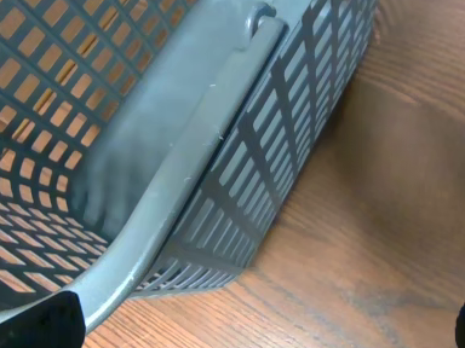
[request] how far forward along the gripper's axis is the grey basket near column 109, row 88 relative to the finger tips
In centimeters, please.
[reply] 36.8
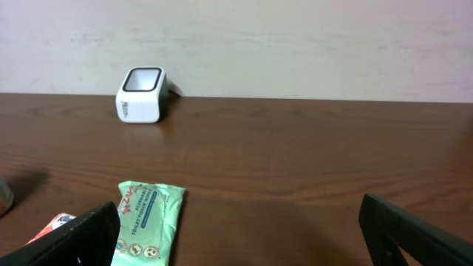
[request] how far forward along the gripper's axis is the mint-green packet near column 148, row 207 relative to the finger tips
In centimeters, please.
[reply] 13.3
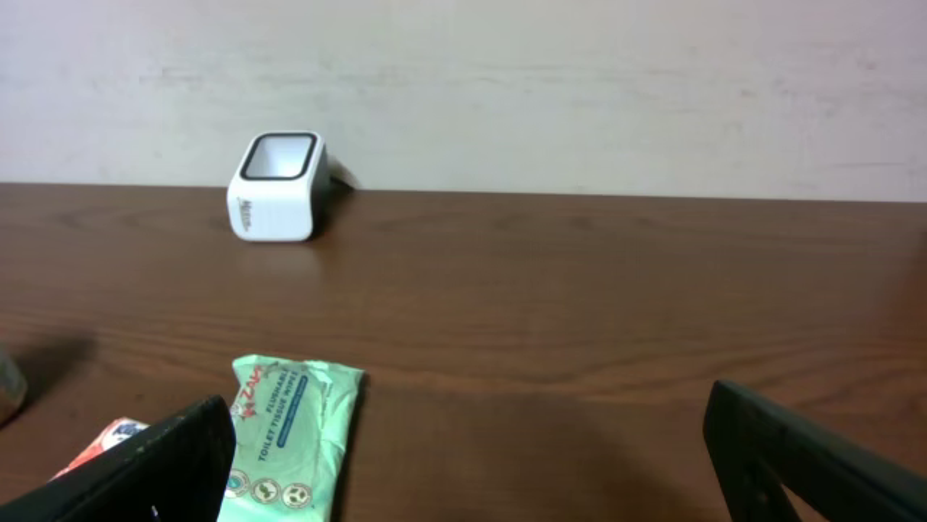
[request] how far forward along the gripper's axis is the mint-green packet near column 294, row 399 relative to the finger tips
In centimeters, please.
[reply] 13.9
